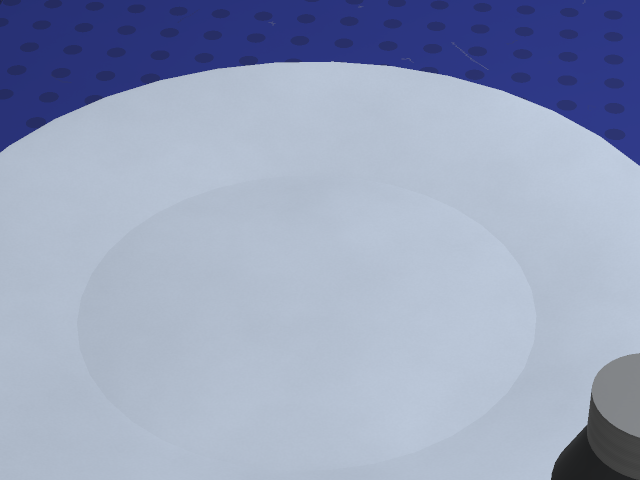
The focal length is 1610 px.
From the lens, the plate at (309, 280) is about 22 in away.
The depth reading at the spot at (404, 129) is 24 in.
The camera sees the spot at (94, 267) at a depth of 22 in.
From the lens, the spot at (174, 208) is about 23 in away.
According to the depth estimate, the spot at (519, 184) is 23 in from the camera.
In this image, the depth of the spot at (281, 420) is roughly 20 in.
